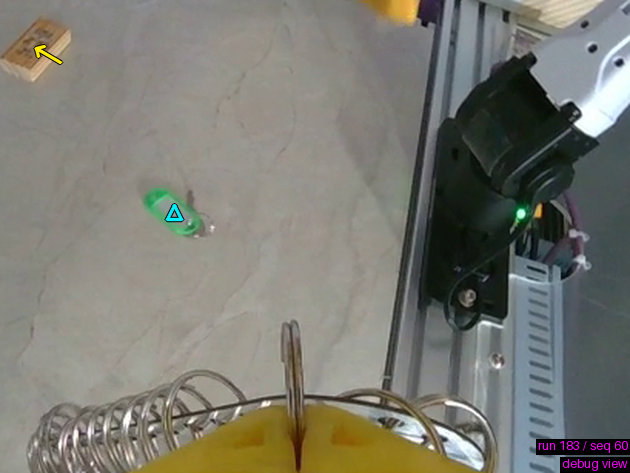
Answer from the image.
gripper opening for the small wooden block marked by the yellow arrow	1.4 inches.
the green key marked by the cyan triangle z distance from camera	18.2 inches.
